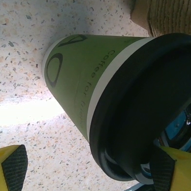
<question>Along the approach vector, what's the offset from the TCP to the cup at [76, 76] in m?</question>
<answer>0.035 m</answer>
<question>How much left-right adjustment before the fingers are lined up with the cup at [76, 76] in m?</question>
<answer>left 0.007 m</answer>
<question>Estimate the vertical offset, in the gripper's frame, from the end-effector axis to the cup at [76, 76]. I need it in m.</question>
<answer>up 0.027 m</answer>
